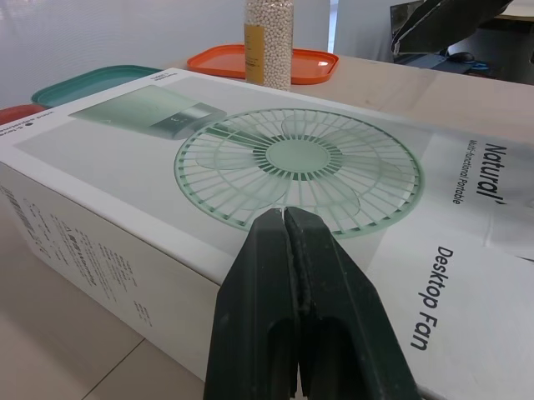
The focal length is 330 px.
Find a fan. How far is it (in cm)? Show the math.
Location: (329, 164)
Opposite edges: (176, 159), (423, 183)
Span in pixels = √((423 − 176)² + (183 − 159)²) = 248 px
True span ≈ 10.6 cm
Distance = focal length × true span ÷ span in pixels = 330 × 10.6 ÷ 248 = 14.1 cm
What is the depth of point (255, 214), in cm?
11.9
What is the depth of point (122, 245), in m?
0.125
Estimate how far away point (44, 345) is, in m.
0.171
